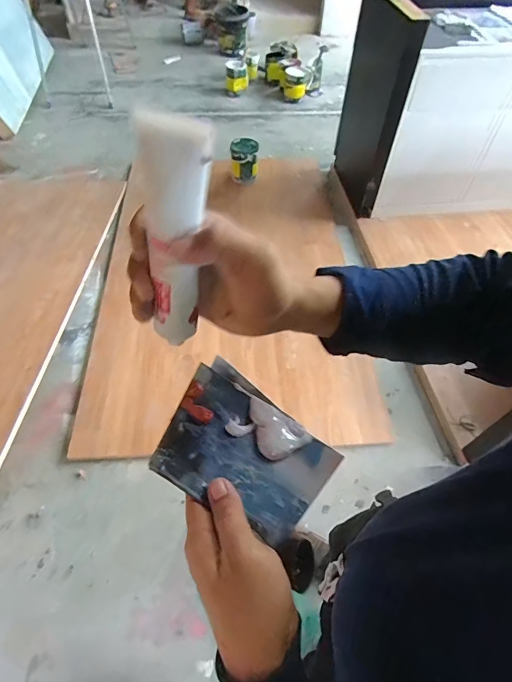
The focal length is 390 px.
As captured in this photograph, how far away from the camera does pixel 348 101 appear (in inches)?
80.88

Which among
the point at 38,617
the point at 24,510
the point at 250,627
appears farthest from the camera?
the point at 24,510

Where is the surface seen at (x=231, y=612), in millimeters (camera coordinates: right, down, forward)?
(-15, 167, 241)

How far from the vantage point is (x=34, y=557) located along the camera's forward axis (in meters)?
1.190

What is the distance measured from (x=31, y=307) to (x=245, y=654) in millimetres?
1646

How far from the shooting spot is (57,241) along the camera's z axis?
2449 mm

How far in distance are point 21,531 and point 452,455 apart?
148.1 centimetres

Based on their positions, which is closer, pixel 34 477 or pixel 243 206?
pixel 34 477

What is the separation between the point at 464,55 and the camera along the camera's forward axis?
1.458 meters

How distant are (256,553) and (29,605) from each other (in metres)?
1.227

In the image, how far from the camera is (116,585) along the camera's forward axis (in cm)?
118.5

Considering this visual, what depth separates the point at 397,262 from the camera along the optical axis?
1.894 m

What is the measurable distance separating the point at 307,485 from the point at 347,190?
7.168 ft

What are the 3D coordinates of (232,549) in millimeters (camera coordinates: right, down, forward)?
(-16, 137, 258)

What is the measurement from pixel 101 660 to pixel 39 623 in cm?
20.0

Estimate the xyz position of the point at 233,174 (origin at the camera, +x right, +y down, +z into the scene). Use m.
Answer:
(-0.127, -0.925, 2.166)

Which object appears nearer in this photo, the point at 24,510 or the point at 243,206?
the point at 24,510

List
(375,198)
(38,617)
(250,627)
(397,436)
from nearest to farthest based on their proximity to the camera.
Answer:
1. (250,627)
2. (38,617)
3. (397,436)
4. (375,198)

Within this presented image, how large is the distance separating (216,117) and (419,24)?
1.485 meters

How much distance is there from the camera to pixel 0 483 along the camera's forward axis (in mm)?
1233

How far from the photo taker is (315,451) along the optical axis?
1.121 feet

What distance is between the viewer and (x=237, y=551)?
10.09 inches

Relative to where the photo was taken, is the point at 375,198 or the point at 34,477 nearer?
the point at 34,477
